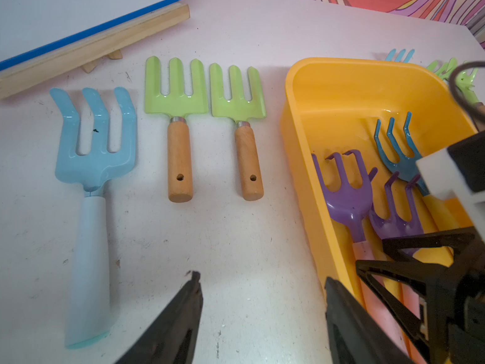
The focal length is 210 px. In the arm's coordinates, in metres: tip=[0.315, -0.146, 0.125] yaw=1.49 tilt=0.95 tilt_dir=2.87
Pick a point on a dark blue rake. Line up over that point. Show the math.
Dark blue rake: pixel (406, 169)
Where the gripper would land: (231, 289)
Error right in the picture ≈ 0.235 m
Error up in the picture ≈ 0.136 m
Picture right, in the arm's axes = (cos(yaw), sin(yaw)) = (cos(1.49), sin(1.49)) = (0.081, 0.997)
Picture up, in the arm's axes = (-sin(yaw), cos(yaw)) = (-0.997, 0.081)
Move = error right × picture right + error up × picture up = 0.235 × (0.081, 0.997) + 0.136 × (-0.997, 0.081) = (-0.117, 0.245) m
Goal = tip + move = (0.315, -0.146) + (-0.117, 0.245) = (0.198, 0.099) m
Length of the move = √((-0.117)² + 0.245²) = 0.272 m
Already lined up (within 0.02 m)? 0.272 ≥ 0.02, so no
